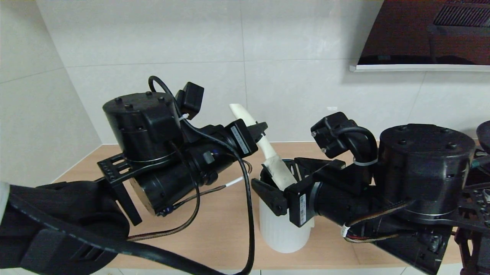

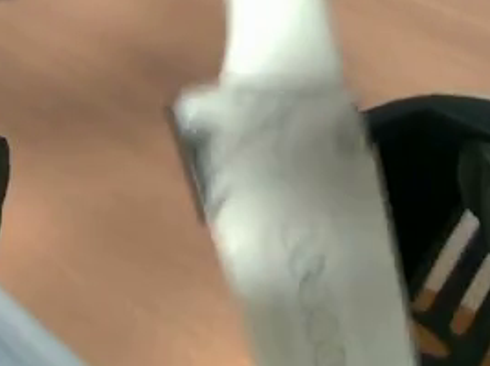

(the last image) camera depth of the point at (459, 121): 26.7 cm
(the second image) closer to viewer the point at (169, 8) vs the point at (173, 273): the point at (173, 273)
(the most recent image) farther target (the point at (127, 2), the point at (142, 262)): the point at (127, 2)
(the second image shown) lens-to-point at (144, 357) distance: 38.8 cm
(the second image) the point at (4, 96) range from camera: 55.9 cm
